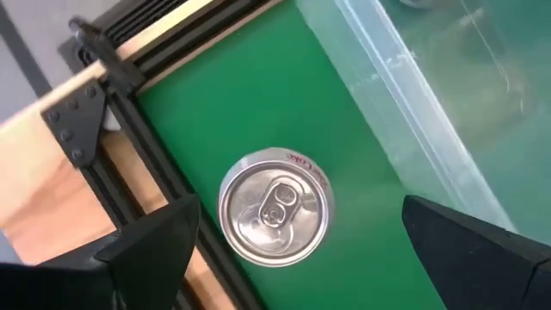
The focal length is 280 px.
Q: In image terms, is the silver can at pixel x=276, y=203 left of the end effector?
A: Yes
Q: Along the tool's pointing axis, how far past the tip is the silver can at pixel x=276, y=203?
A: 3.0cm
